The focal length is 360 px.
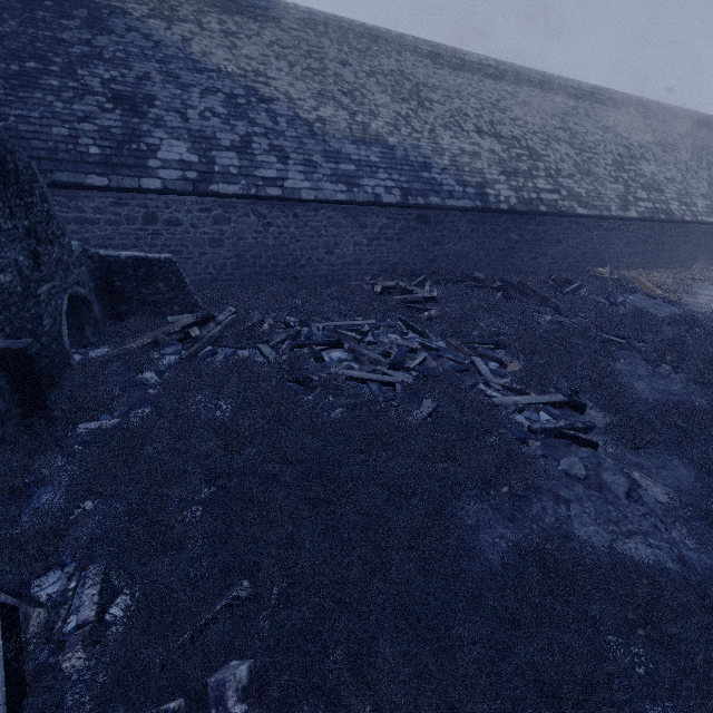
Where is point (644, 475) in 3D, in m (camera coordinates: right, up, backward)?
(4.10, -1.69, -5.08)

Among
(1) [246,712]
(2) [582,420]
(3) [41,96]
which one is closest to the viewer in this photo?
(1) [246,712]

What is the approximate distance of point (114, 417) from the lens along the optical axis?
527 cm

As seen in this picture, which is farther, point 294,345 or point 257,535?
point 294,345

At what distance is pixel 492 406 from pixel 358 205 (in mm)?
7961

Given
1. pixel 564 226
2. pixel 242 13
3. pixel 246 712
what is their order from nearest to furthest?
1. pixel 246 712
2. pixel 242 13
3. pixel 564 226

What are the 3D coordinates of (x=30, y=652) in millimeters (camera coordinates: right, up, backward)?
(-2498, -2267, -2732)

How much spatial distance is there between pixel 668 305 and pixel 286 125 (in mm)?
15112

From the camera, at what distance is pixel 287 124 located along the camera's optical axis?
36.7 ft

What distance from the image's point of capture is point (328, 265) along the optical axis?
38.7 ft

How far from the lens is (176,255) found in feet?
32.7

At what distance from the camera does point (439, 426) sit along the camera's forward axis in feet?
17.4

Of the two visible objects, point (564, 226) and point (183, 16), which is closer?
point (183, 16)

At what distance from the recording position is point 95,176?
336 inches

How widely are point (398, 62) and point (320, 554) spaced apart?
18008mm

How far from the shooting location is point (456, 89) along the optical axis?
15.3m

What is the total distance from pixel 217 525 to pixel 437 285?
10.8 meters

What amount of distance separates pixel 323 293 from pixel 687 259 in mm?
21573

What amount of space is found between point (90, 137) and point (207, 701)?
37.9 feet

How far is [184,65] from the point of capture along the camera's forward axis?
10.6m

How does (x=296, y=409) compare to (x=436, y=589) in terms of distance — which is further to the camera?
(x=296, y=409)

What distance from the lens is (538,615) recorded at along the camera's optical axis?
3029mm

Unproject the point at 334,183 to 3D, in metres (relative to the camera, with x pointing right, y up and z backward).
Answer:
(-0.67, 5.34, -10.98)
